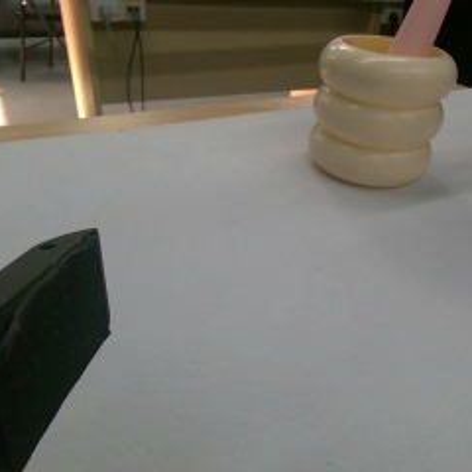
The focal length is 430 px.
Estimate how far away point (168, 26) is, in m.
1.44
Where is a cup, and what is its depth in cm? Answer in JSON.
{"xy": [380, 115], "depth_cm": 30.6}
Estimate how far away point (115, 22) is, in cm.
137.0
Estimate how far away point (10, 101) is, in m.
2.40
